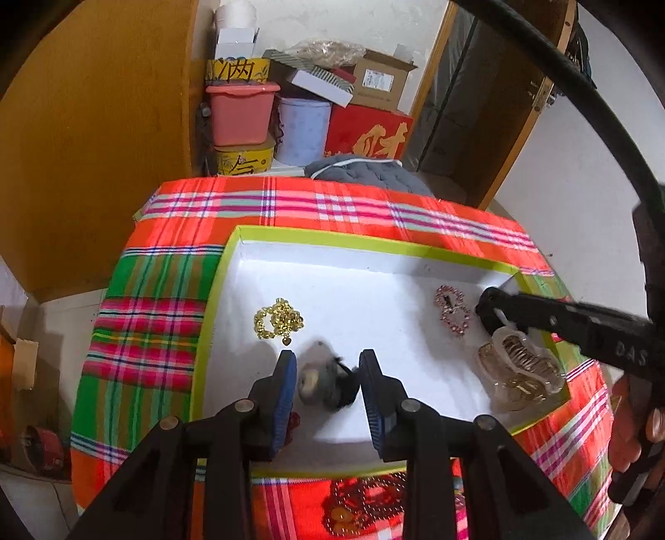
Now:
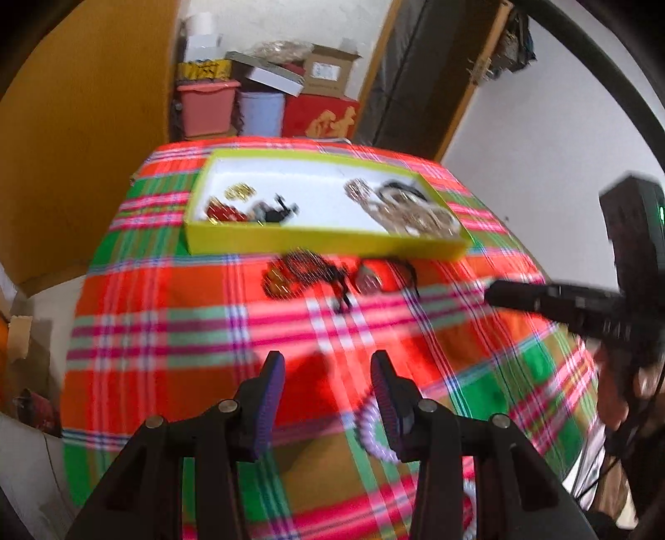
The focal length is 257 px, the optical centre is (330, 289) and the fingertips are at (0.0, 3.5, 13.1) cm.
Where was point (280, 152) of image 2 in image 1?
[341, 237]
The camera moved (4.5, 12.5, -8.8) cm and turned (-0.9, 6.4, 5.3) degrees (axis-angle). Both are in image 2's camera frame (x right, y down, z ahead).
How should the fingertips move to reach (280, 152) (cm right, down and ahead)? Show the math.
Same point in image 1: (341, 237)
Lens distortion: too large to triangulate
Depth ≈ 27.4 cm
Right of the camera ≈ -6.0 cm
Down from the camera ≈ -16.6 cm
From the fingertips = (right, down, depth) − fingertips = (-6.0, -16.6, 27.4) − (0.0, 3.5, 13.1) = (-6.0, -20.1, 14.3) cm
Between the fingers? no
